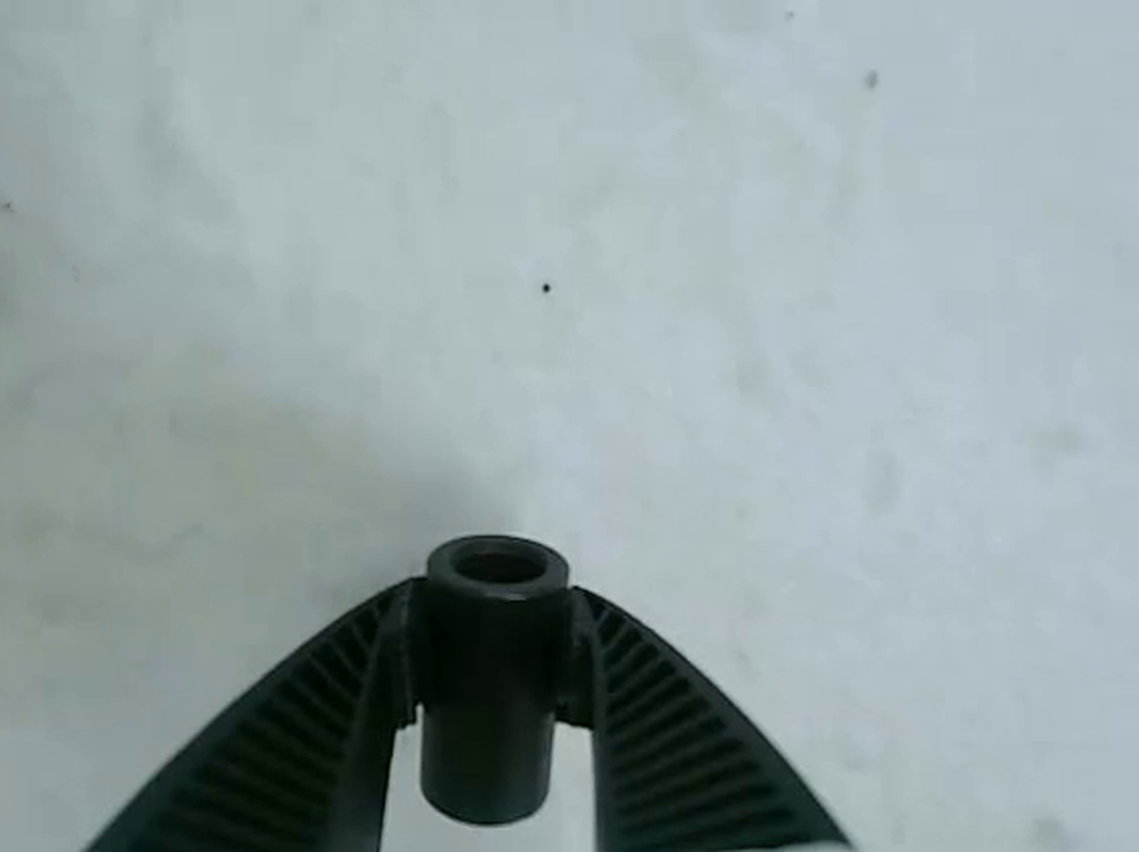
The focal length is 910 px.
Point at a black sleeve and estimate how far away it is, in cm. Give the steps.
Position in the image: (496, 693)
Edge pixels: (505, 536), (505, 824)
Span in the image = 824 - 536 = 288 px
Physical span ≈ 4.0 cm
Distance from the camera = focal length · physical span / span in the image = 910 · 4.0 / 288 = 12.6 cm
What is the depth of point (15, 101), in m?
0.121
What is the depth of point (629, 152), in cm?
12.5
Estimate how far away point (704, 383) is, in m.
0.133
